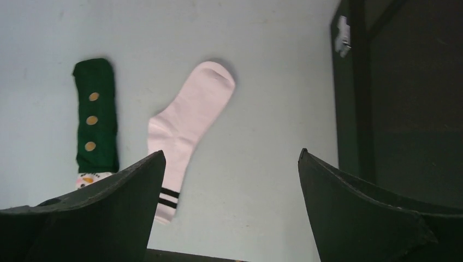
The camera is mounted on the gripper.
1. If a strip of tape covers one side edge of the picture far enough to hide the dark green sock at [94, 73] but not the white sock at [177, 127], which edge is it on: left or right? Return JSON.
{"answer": "left"}
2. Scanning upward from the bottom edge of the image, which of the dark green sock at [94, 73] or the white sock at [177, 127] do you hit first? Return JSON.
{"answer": "the white sock"}
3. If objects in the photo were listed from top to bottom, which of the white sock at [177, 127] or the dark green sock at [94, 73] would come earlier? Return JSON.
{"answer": "the dark green sock"}
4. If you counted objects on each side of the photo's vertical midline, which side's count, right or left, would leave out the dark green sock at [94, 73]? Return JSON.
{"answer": "right"}
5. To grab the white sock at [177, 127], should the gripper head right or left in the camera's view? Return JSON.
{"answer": "left"}
